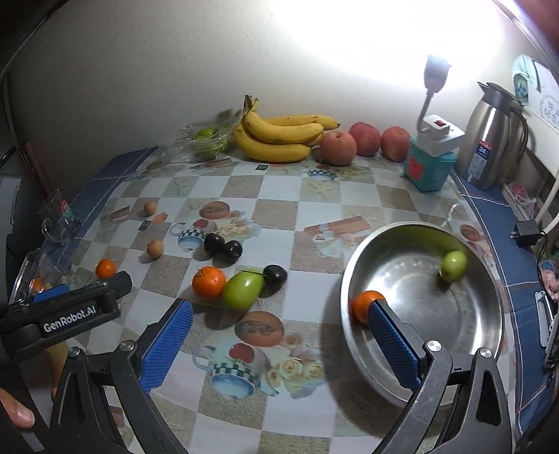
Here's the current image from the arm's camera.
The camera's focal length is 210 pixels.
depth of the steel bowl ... 24.9 centimetres
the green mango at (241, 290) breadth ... 3.5 centimetres
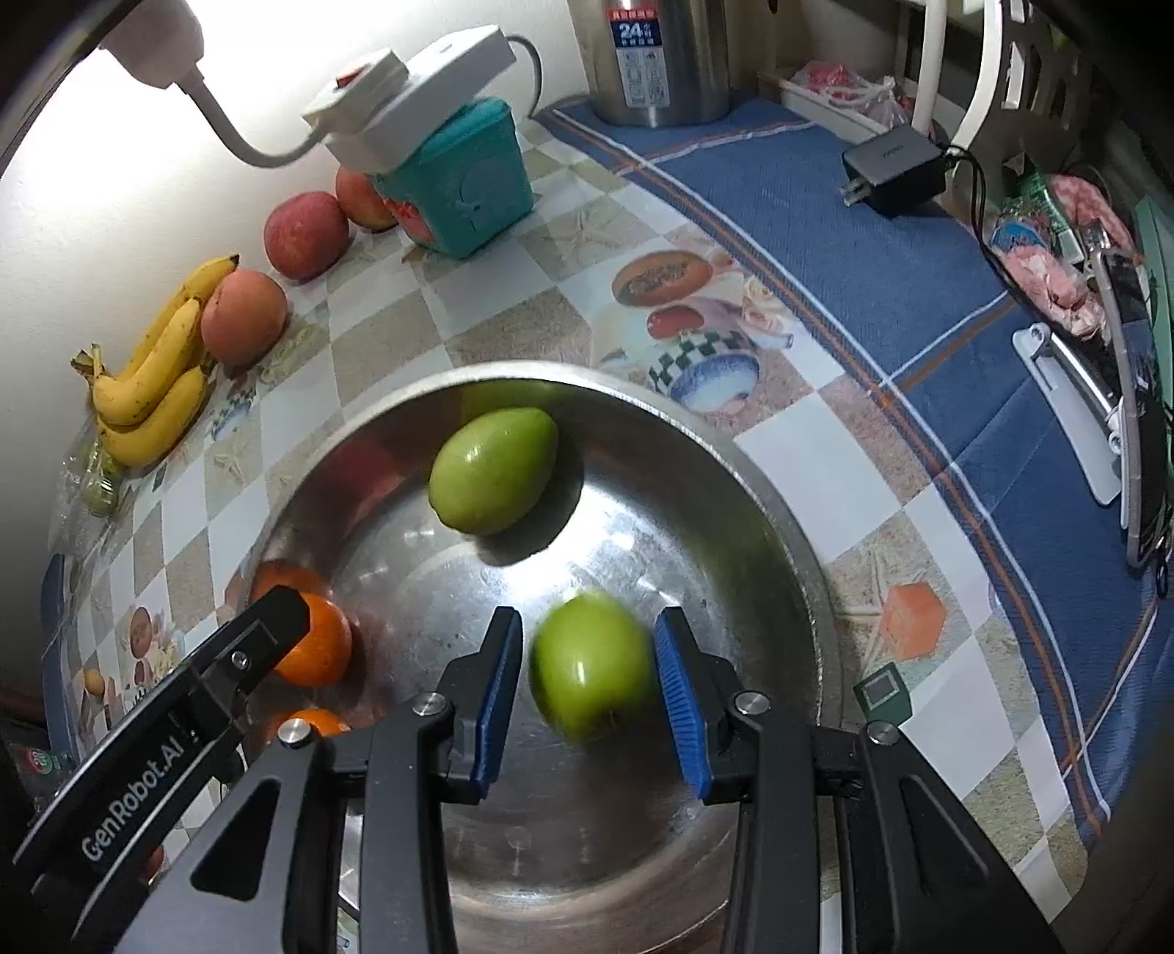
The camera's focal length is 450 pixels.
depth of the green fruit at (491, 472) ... 15.4 centimetres
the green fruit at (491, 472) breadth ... 4.0 centimetres
